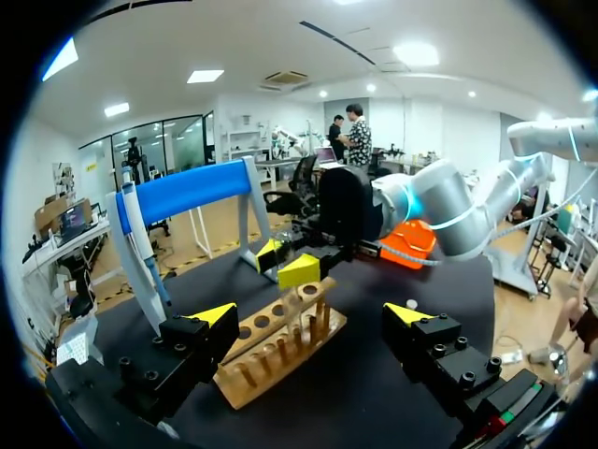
The depth at the spot at [223, 210] is 3.27 meters.
The distance from the camera to the spot at [306, 370] comes out to 0.25 meters.
Of the spot at [249, 113] and the spot at [435, 303], the one with the larger depth is the spot at [249, 113].
